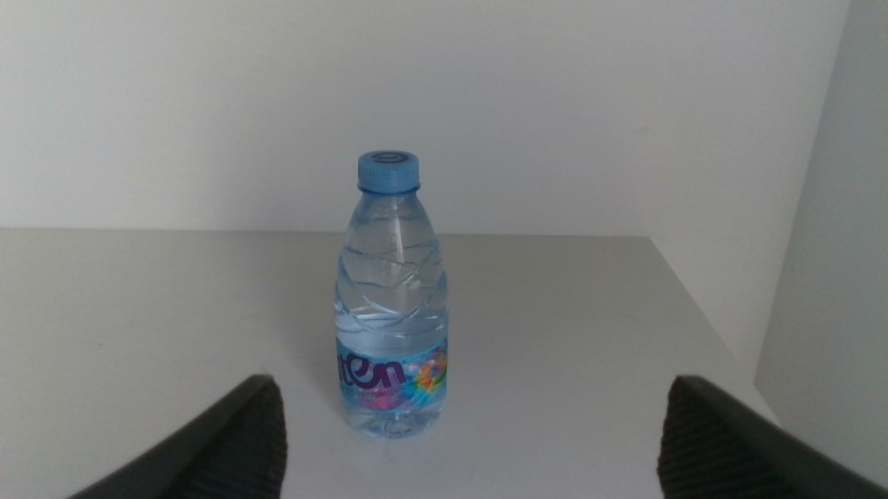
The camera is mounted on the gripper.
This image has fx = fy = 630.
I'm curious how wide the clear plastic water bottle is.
2.4 inches wide.
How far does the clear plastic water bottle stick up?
It stands 6.5 inches high.
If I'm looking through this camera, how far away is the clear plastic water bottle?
13.2 inches, roughly.
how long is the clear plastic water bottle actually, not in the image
6.5 inches.
